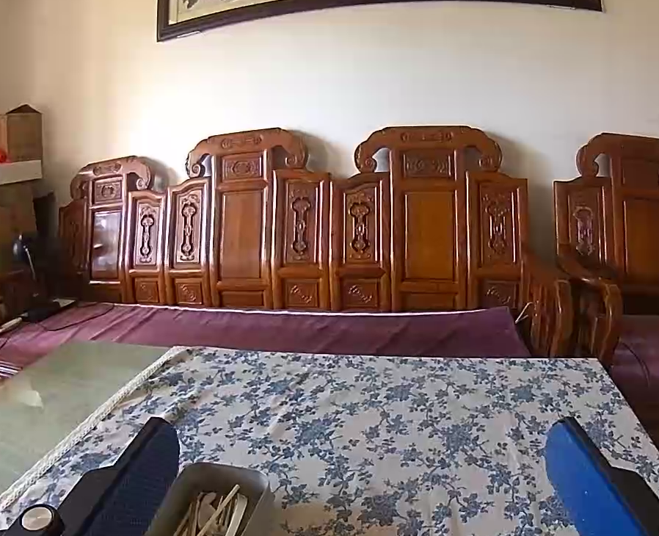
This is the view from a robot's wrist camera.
Depth-wise, which is further back, the surface at <54, 106> or the surface at <353, 314>? surface at <54, 106>
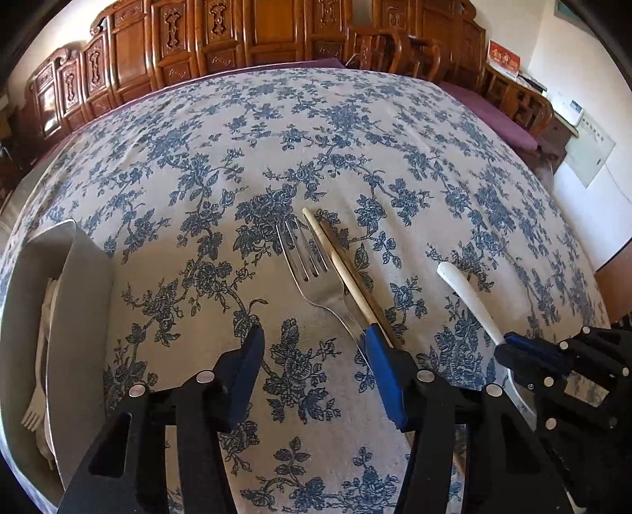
Depth-wise, which is further back, the surface at <299, 474> or the surface at <273, 187>? surface at <273, 187>
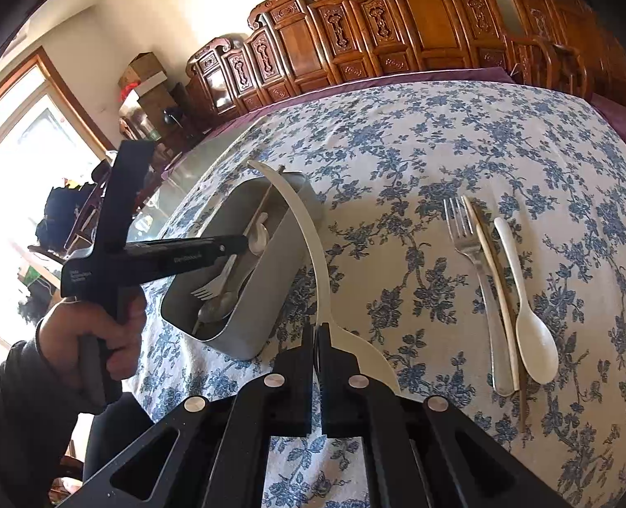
Depth-wise, which is further back, the surface at <202, 141> or the surface at <418, 88>? surface at <202, 141>
